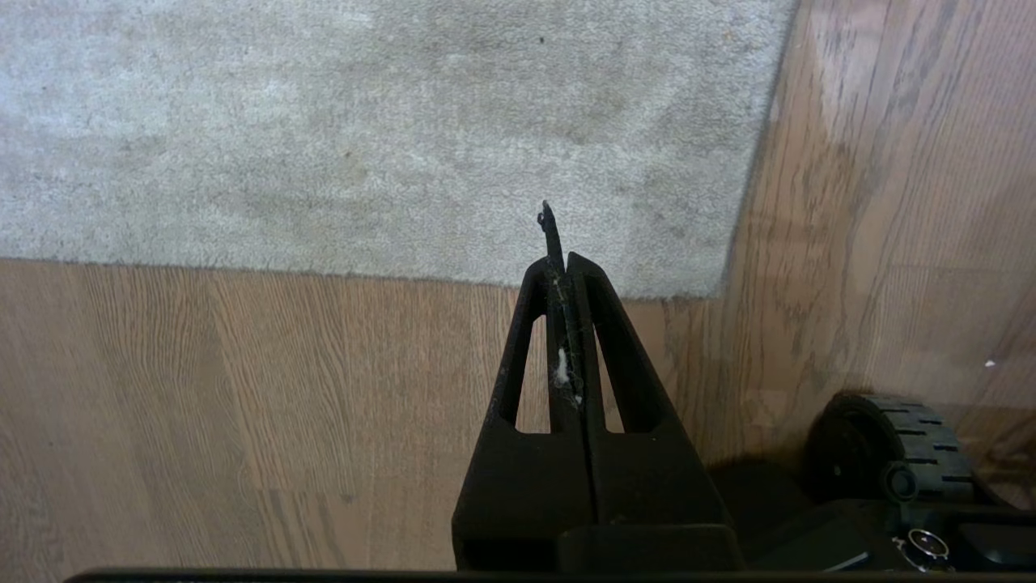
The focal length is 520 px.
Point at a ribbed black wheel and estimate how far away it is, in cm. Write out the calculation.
Position in the image: (876, 430)
Opposite edges: (807, 445), (960, 449)
Size in pixels = √((960 - 807)² + (449 - 445)²) = 153 px
Physical size ≈ 13.6 cm
Depth = focal length × physical size / size in pixels = 520 × 13.6 / 153 = 46.2 cm
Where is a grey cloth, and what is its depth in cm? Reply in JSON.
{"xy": [321, 136], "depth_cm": 42.9}
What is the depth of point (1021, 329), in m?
0.494
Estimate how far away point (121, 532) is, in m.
0.665
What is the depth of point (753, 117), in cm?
41.0
